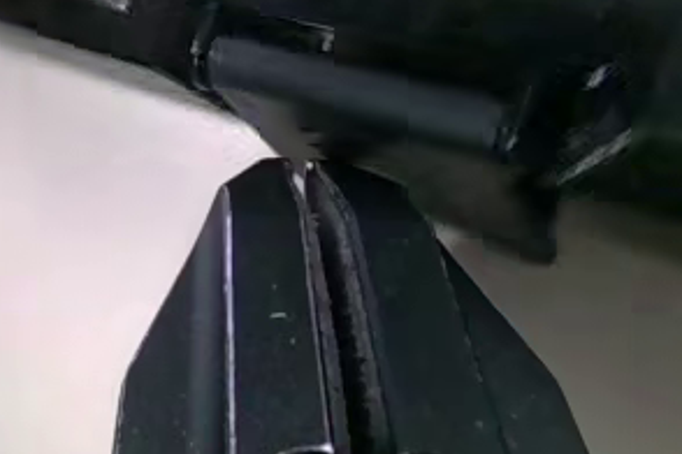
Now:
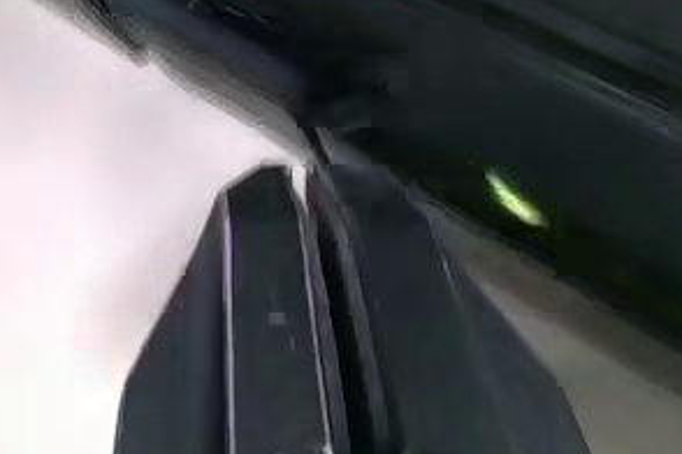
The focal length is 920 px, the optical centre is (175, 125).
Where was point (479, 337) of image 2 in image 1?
on the gripper
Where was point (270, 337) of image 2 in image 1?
on the gripper
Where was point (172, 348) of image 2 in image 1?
on the gripper
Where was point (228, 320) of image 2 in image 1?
on the gripper
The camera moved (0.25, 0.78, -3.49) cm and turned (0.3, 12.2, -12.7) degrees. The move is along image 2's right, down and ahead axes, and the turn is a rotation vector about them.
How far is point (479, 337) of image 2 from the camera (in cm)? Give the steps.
Same point in image 1: it moves with the camera, so can't triangulate
Estimated depth ≈ 6.6 cm
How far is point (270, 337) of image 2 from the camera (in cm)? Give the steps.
Same point in image 1: it moves with the camera, so can't triangulate
Estimated depth ≈ 6.6 cm
